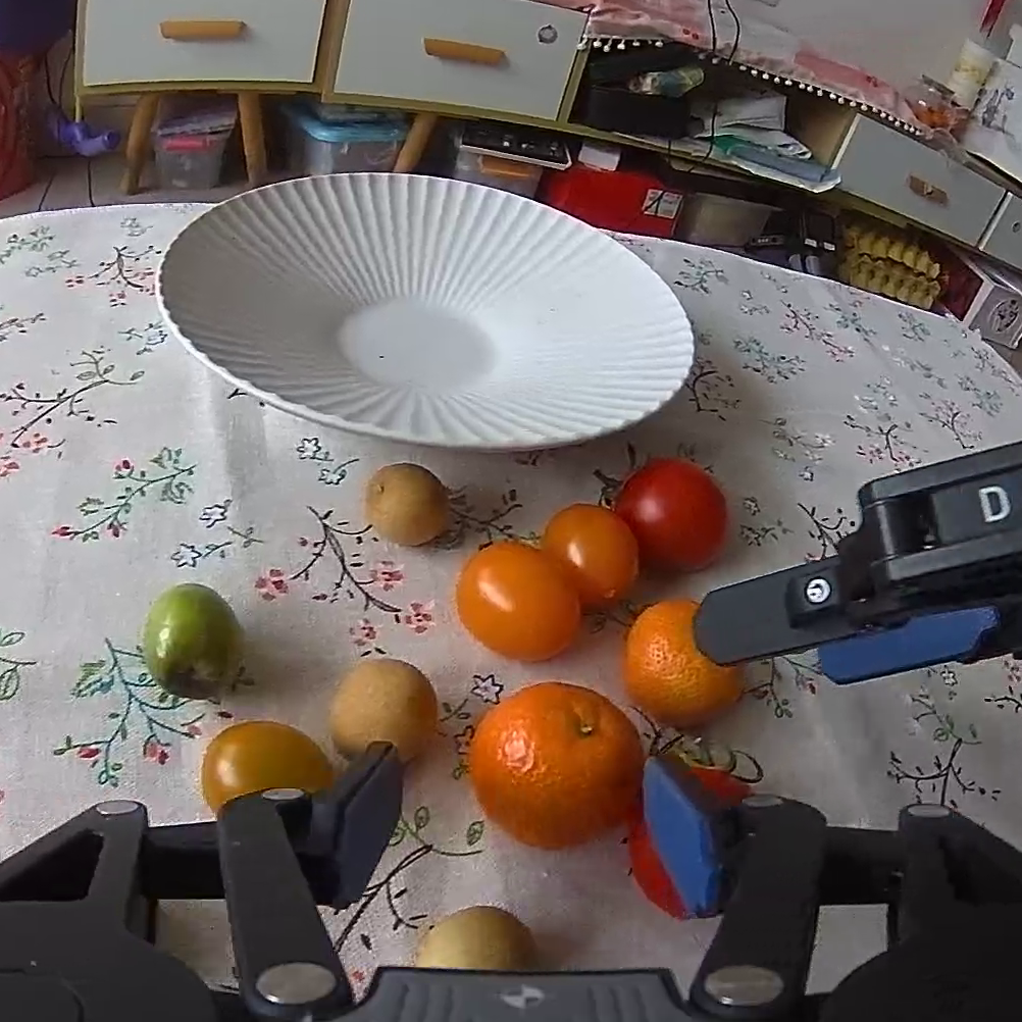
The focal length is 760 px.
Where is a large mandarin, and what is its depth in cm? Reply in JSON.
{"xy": [556, 763], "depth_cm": 16.6}
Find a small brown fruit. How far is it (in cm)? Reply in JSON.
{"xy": [408, 503], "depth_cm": 22.3}
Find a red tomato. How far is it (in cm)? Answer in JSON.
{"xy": [670, 513], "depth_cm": 23.8}
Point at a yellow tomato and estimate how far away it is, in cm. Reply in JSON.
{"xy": [265, 763], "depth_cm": 16.0}
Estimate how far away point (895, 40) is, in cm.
117.5
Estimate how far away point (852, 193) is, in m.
1.209
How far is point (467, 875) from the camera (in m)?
0.176
